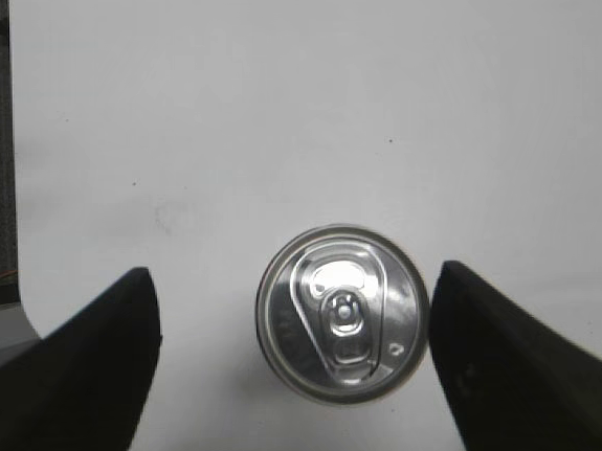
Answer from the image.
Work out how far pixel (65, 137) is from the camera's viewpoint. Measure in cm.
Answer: Roughly 32.5 cm
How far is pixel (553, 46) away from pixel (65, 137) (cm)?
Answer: Roughly 31.2 cm
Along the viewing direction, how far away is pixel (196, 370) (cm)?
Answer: Roughly 30.0 cm
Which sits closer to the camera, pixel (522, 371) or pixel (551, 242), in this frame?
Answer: Pixel (522, 371)
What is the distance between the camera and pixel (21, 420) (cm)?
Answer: Roughly 6.6 cm
